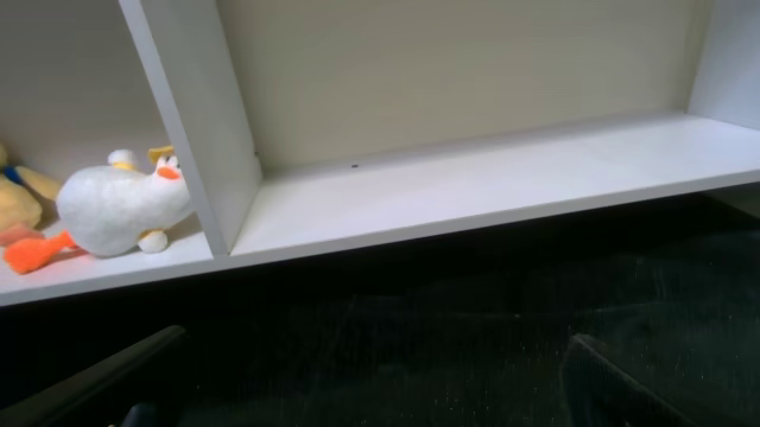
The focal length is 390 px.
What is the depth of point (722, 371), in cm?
24.9
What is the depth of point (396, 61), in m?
0.41
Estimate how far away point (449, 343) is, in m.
0.30
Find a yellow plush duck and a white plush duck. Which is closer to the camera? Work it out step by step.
Yellow plush duck: at (19, 205), depth ≈ 36.7 cm
White plush duck: at (120, 203), depth ≈ 29.5 cm
Depths: 29.5 < 36.7
Closer: white plush duck
